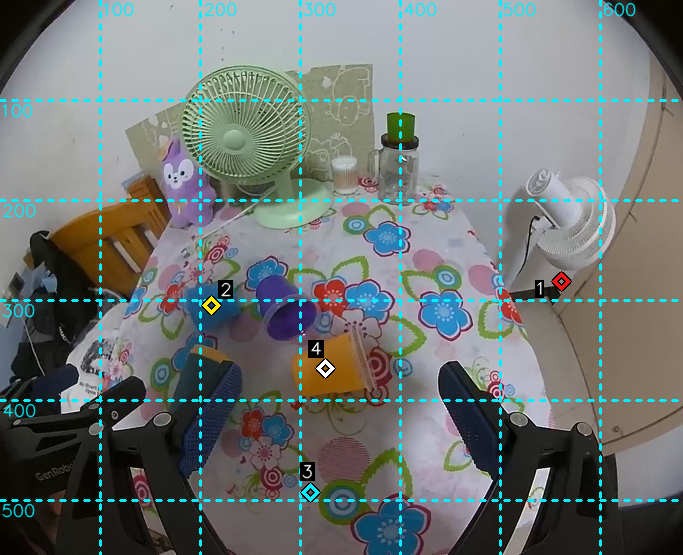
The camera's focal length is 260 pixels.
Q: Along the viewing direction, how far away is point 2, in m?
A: 0.337
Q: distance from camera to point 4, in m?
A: 0.264
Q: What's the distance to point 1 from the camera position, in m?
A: 1.057
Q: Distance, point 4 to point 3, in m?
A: 0.150
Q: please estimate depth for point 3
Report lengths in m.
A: 0.230
